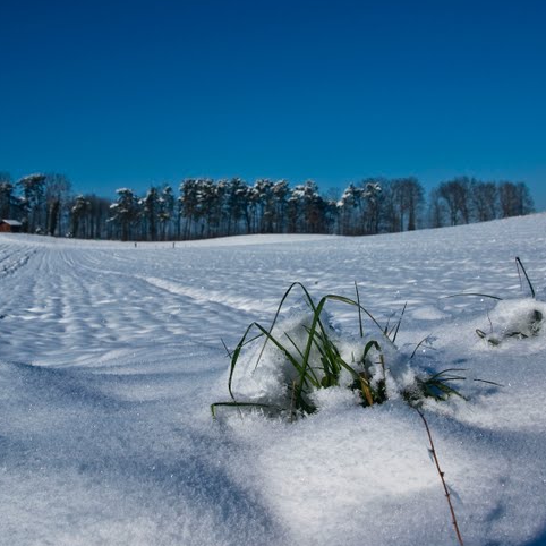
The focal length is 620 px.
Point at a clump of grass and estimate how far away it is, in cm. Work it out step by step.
Pixel: (340, 368)
Endpoints: (247, 331), (466, 398)
Size in pixels = sqrt((466 - 247)^2 + (398 - 331)^2) = 229 px
Physical size: about 25.7 cm
Distance = focal length * physical size / size in pixels = 620 * 25.7 / 229 = 69.6 cm
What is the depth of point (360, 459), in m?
0.569
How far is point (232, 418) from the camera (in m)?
0.691
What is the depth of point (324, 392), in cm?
67.9
